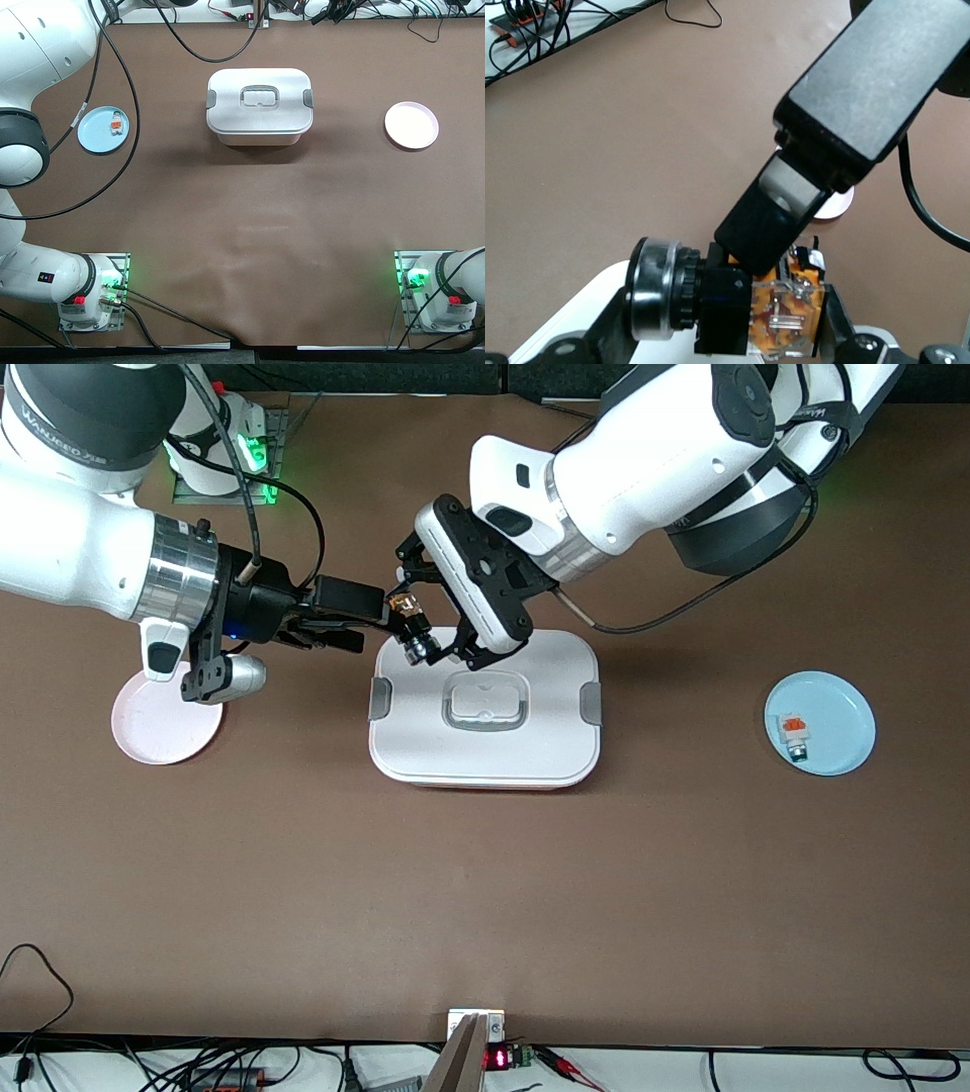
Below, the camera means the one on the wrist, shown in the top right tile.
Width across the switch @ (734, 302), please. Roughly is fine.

16 millimeters

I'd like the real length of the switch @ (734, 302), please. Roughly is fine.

29 millimeters

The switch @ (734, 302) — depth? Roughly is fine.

127 millimeters

